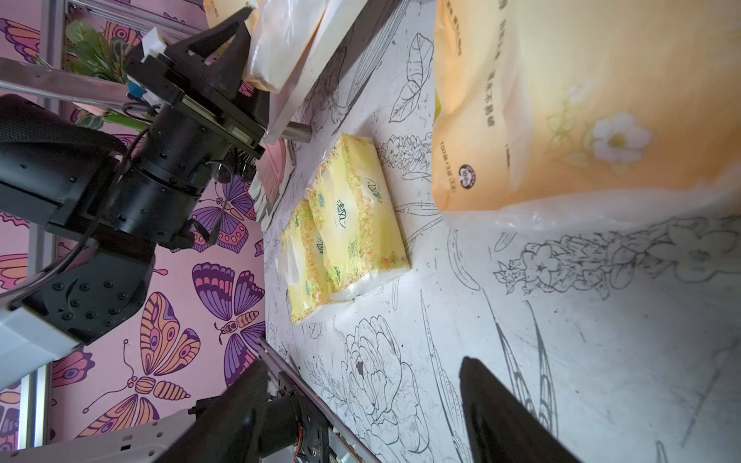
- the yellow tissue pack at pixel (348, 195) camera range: 23 cm
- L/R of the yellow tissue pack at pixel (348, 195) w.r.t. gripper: left
